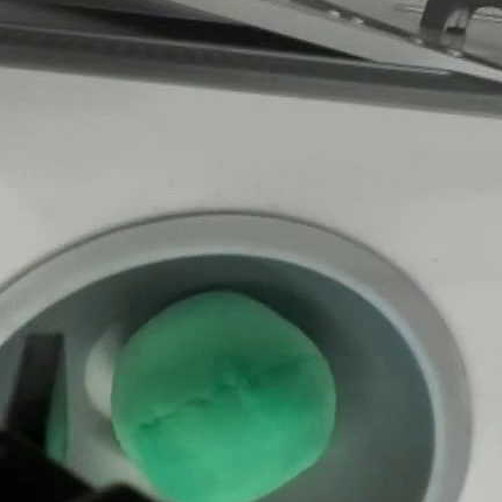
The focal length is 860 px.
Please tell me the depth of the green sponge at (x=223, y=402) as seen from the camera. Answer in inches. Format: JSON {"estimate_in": 8.2}
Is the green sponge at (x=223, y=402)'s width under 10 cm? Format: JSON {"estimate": true}
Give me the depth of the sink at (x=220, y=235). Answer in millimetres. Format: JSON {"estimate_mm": 208}
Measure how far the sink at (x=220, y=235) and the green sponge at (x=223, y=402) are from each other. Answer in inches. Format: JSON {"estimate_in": 1.6}
